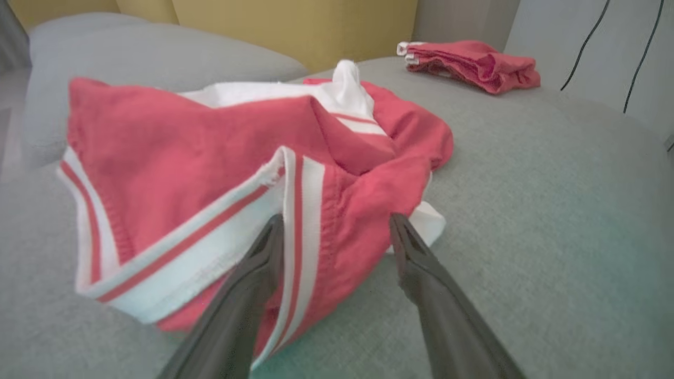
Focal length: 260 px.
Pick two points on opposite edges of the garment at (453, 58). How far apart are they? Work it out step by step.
Actual span ≈ 21.3 cm
Endpoints: (399, 43), (540, 83)
Span in pixels = √((540 − 399)² + (83 − 43)²) = 147 px
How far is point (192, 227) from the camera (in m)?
0.090
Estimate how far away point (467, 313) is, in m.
0.061
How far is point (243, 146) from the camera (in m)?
0.100
